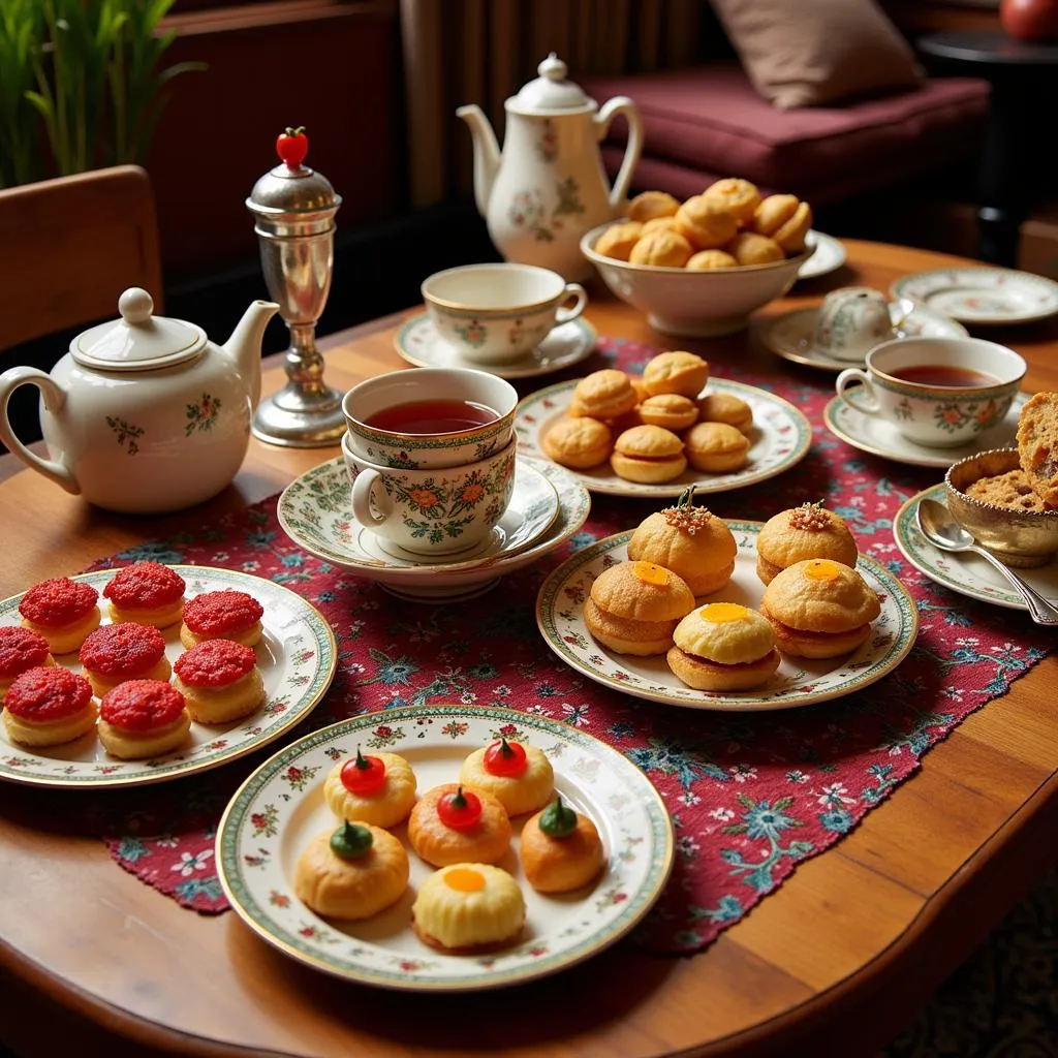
width of the white ceramic teapot at x=549, y=170 = 0.18 m.
the maroon sofa cushion at x=792, y=139 / the white porcelain bowl at x=693, y=291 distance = 0.84 m.
the white plate with green rim at x=436, y=761 distance from lens = 1.10 m.
the white plate with green rim at x=436, y=761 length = 0.25 m.
greater camera distance (the white porcelain bowl at x=693, y=291, the maroon sofa cushion) = The maroon sofa cushion.
the floral saucer at x=743, y=591 long side = 0.23 m.
the bowl of pastries at x=702, y=255 length estimate = 0.18 m.
